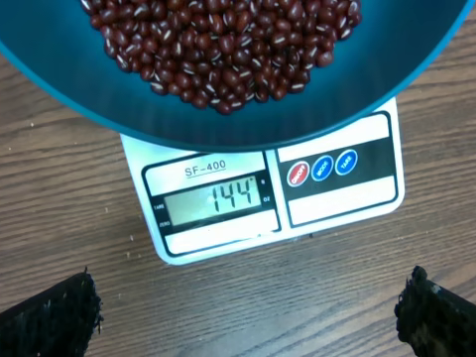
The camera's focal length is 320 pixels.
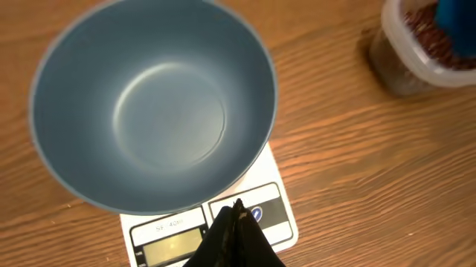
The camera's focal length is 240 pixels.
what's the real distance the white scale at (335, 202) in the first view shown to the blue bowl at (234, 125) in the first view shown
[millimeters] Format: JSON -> {"value_mm": 89}
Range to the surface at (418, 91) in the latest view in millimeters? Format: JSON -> {"value_mm": 265}
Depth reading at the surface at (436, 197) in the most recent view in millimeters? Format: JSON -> {"value_mm": 257}
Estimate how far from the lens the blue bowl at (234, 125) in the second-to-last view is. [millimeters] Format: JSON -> {"value_mm": 132}
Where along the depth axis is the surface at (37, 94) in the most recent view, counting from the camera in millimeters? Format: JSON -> {"value_mm": 159}
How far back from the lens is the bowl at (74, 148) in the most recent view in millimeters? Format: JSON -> {"value_mm": 175}
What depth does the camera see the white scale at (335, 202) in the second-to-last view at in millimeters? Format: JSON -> {"value_mm": 188}
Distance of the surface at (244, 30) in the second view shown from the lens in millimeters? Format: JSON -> {"value_mm": 183}
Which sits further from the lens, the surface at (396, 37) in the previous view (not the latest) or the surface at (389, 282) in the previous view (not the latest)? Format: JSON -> {"value": "surface at (389, 282) in the previous view (not the latest)"}
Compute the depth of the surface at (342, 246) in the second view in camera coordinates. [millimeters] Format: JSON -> {"value_mm": 239}
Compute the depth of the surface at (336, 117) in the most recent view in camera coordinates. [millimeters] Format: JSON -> {"value_mm": 279}
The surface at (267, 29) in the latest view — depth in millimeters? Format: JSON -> {"value_mm": 309}
